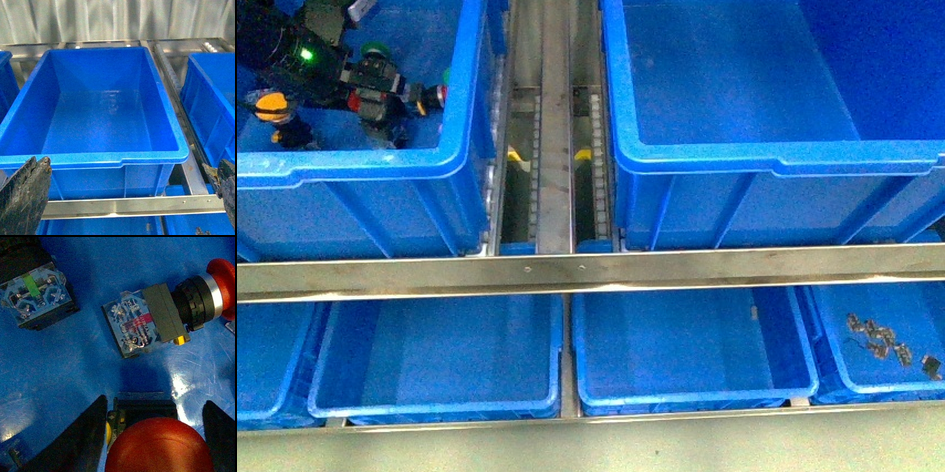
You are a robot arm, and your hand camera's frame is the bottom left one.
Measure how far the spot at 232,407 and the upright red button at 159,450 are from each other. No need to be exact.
roughly 10 centimetres
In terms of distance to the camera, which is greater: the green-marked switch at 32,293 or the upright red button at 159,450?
the green-marked switch
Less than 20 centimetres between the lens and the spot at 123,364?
yep
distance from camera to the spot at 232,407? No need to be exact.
roughly 14 centimetres
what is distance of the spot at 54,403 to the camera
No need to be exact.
roughly 14 centimetres
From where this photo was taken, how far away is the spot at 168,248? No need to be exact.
roughly 14 centimetres
